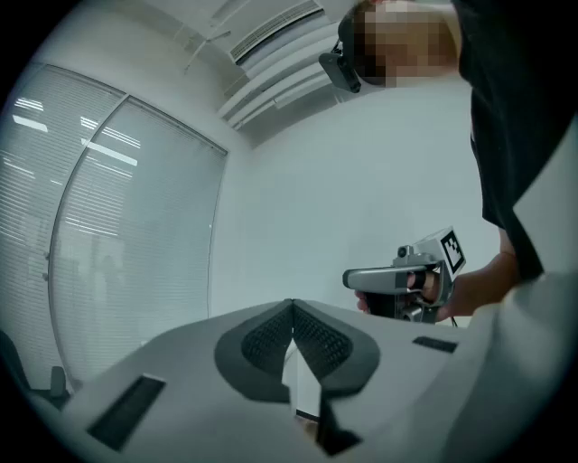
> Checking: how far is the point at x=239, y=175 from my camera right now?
126.4 centimetres
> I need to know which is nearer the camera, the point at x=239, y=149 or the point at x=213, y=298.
the point at x=213, y=298
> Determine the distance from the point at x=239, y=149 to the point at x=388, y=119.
138.7 centimetres
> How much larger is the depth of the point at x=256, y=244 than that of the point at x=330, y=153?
21.2 centimetres
